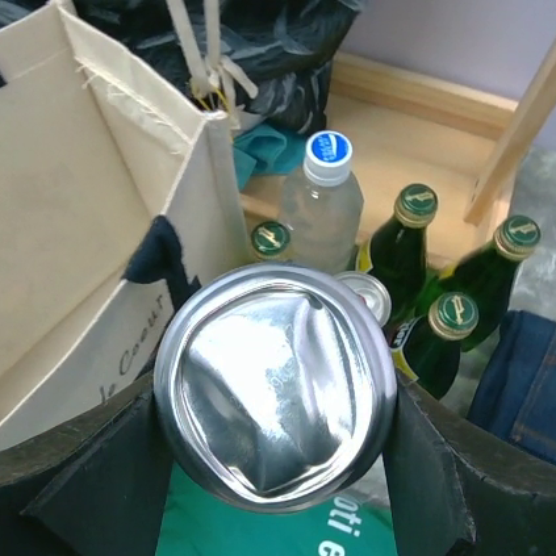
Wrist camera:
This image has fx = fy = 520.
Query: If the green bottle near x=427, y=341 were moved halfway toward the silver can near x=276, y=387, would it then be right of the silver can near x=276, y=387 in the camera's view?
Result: yes
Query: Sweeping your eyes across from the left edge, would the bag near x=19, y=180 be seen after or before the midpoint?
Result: before
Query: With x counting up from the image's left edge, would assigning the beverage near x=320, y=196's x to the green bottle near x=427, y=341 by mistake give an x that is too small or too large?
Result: too small
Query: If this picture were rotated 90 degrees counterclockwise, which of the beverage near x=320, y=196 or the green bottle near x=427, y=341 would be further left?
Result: the beverage
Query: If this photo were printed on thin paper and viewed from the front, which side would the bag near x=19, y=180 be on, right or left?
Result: left
